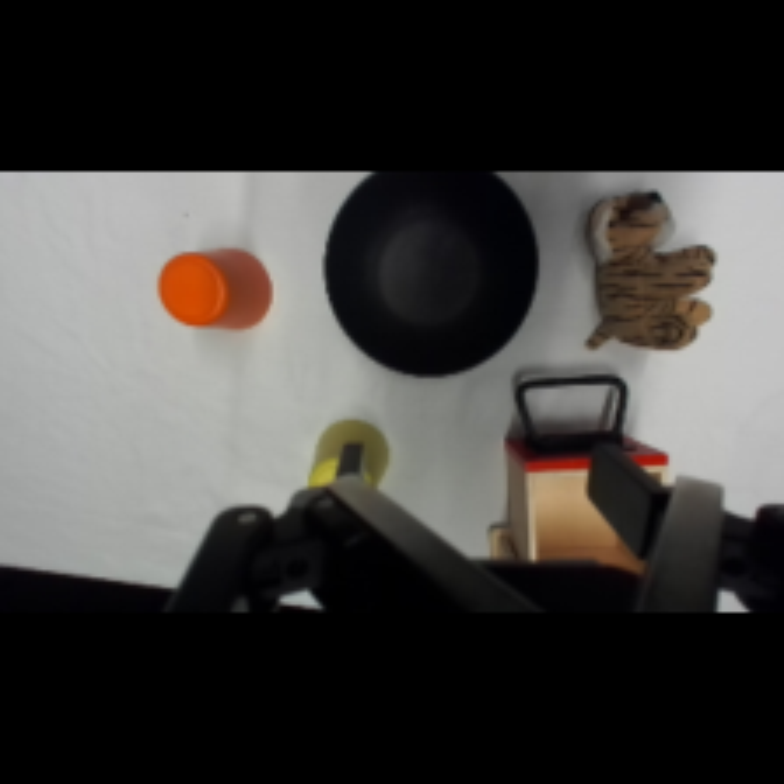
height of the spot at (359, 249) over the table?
around 0.9 inches
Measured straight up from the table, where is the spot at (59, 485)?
around 0.0 inches
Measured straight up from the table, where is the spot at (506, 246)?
around 1.1 inches
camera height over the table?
around 16.8 inches
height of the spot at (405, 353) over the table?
around 1.5 inches
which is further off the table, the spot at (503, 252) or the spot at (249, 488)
the spot at (503, 252)
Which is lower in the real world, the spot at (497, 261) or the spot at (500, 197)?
the spot at (497, 261)
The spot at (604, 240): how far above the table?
around 1.2 inches
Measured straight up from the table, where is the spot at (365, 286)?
around 0.6 inches
